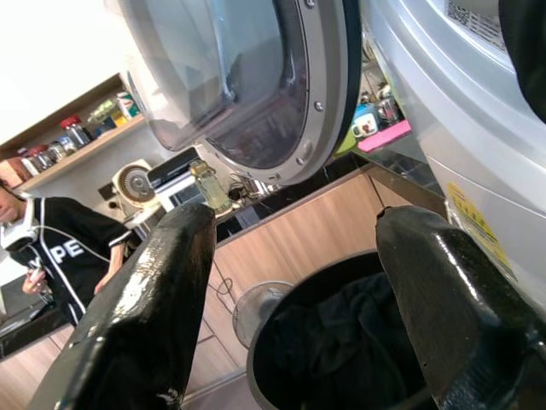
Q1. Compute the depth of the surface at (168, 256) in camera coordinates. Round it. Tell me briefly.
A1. I'd say 7cm.

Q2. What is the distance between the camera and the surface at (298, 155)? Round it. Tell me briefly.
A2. About 39cm.

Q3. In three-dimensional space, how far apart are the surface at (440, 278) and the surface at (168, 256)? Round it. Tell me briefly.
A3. Roughly 5cm.

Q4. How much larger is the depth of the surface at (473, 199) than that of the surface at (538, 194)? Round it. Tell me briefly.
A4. 8cm, approximately.

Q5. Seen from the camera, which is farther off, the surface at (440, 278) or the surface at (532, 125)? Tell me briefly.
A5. I think the surface at (532, 125).

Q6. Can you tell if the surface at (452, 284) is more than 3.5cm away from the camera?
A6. Yes

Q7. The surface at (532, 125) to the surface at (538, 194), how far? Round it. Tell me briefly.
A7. It's about 3cm.

